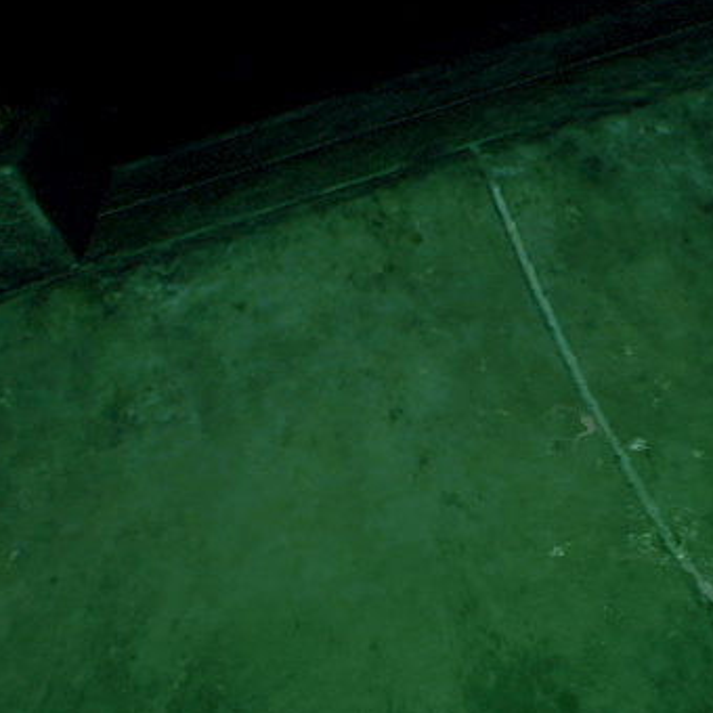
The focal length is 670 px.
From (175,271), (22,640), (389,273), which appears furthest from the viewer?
(175,271)

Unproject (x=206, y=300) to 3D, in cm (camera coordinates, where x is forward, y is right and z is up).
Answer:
(154, -31, 10)

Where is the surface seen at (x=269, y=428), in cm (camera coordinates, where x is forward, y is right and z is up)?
(136, -17, -15)

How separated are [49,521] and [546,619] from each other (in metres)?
0.97

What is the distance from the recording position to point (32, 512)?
1380 millimetres

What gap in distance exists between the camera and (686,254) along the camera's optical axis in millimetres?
1368

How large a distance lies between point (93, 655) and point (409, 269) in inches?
37.5

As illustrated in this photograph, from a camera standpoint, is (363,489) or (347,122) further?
(347,122)

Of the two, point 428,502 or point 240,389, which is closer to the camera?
point 428,502

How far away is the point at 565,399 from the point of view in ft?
4.11

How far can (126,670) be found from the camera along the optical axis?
111 cm

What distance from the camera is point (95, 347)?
1539 millimetres

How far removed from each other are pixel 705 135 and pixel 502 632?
1.18 meters

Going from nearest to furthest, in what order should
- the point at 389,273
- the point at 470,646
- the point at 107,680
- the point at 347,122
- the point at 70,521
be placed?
1. the point at 470,646
2. the point at 107,680
3. the point at 70,521
4. the point at 389,273
5. the point at 347,122

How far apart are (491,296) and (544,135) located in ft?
1.40

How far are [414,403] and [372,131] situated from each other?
902 millimetres

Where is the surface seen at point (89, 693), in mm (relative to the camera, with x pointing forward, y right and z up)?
(1101, -437, -558)

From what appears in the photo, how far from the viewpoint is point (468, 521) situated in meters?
1.13

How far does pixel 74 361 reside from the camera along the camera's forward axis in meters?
1.53

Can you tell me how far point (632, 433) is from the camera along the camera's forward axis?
3.80 feet

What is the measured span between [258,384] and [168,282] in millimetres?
327

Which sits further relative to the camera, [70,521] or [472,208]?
[472,208]

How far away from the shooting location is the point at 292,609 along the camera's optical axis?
1103 mm
